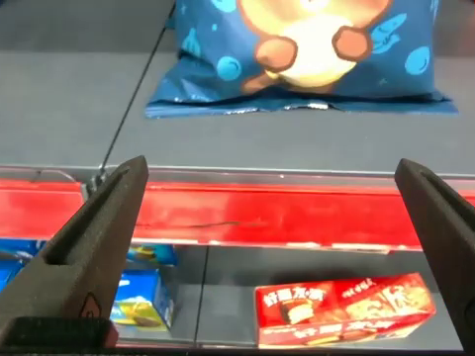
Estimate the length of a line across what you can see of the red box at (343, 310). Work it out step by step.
Actual span ≈ 23.2 cm
Endpoints: (257, 318), (434, 303)
Span in pixels = sqrt((434 - 257)^2 + (318 - 303)^2) = 178 px
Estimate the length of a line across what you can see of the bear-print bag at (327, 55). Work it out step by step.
Actual span ≈ 15.1 cm
Endpoints: (179, 58), (431, 54)
Span in pixels = sqrt((431 - 179)^2 + (58 - 54)^2) = 252 px
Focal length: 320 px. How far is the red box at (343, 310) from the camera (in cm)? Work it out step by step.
Distance = focal length * actual span / span in pixels = 320 * 23.2 / 178 = 41.7 cm
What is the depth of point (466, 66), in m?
0.24
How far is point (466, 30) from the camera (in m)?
0.28
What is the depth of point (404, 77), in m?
0.19
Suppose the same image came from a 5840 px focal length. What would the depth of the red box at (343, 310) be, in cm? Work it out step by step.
Distance = focal length * actual span / span in pixels = 5840 * 23.2 / 178 = 761.2 cm
